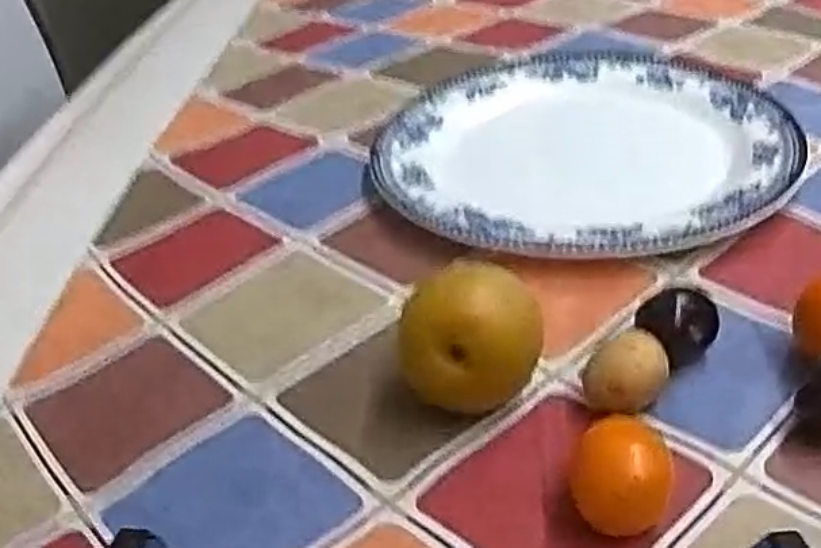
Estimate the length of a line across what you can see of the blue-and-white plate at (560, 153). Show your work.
Physical span: about 21.7 cm
Opposite edges: (372, 155), (806, 155)
Span in pixels = 806 - 372 = 434 px
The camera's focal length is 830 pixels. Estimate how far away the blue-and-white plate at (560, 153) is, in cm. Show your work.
Distance from the camera = focal length * physical span / span in pixels = 830 * 21.7 / 434 = 41.5 cm
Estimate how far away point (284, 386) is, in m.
0.304
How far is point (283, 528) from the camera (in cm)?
25.0
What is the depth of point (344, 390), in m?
0.299
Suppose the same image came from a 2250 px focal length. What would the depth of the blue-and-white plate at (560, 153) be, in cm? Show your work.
Distance from the camera = focal length * physical span / span in pixels = 2250 * 21.7 / 434 = 112.5 cm
